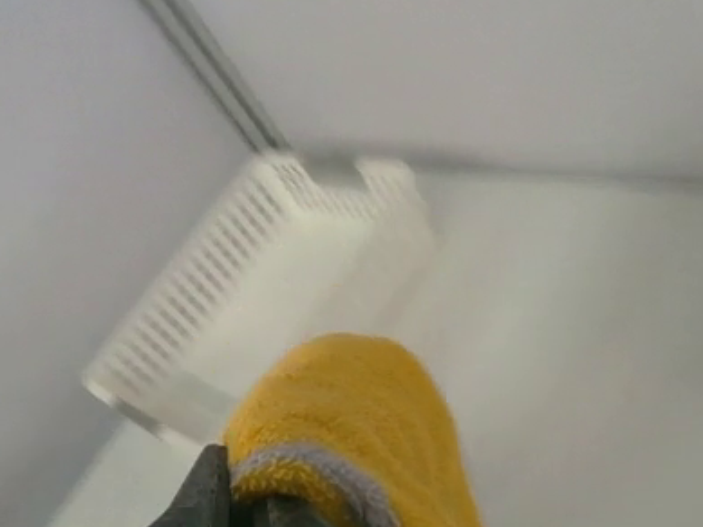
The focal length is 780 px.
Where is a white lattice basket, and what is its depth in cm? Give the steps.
Location: (299, 260)
Edges: (167, 435), (383, 161)
Size in the image = √((383 - 167)² + (435 - 161)²) = 349 px
Actual size ≈ 32.5 cm
Depth = focal length × actual size / size in the image = 780 × 32.5 / 349 = 72.6 cm
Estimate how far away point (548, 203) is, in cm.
64.0
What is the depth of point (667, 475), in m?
0.46
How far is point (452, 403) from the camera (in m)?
0.59
